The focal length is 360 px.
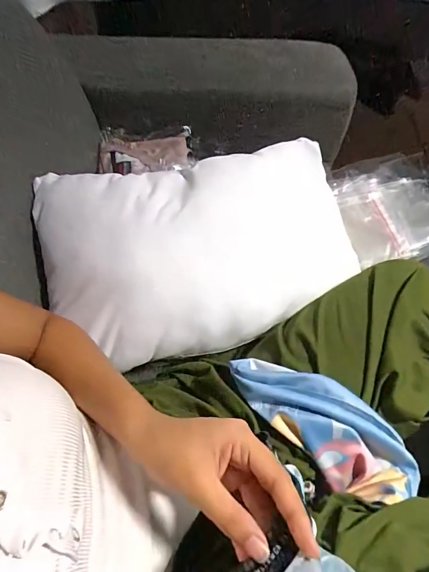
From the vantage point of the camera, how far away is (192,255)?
1.389ft

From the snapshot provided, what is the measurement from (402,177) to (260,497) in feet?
2.10

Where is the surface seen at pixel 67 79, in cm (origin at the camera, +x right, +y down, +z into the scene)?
(-27.3, -38.4, 66.2)

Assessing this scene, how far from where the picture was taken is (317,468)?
419 millimetres

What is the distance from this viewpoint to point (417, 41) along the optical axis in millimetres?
643

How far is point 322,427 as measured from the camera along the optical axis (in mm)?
405

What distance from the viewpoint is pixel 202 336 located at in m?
0.47

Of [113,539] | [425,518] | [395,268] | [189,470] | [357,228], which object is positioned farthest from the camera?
[357,228]

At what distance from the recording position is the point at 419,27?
61.3cm

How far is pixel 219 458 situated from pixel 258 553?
2.22 inches

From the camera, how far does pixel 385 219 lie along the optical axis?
629mm

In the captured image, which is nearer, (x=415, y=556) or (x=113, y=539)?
(x=113, y=539)

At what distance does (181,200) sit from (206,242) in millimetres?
68

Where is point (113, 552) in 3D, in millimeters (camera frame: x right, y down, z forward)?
(-75, 199, 265)

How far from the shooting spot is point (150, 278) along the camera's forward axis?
16.26 inches

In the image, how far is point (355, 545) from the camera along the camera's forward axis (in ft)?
1.16

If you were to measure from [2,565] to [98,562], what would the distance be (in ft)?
0.36

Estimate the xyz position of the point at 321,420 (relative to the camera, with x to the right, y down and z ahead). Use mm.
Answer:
(123, 153, 406)

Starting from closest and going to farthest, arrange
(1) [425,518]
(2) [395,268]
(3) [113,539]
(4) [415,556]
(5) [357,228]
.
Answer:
1. (3) [113,539]
2. (4) [415,556]
3. (1) [425,518]
4. (2) [395,268]
5. (5) [357,228]

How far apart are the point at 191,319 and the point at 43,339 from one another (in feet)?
0.56

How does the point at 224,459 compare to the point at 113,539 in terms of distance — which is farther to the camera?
the point at 113,539

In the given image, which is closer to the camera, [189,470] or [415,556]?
[189,470]

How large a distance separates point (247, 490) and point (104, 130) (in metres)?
0.69
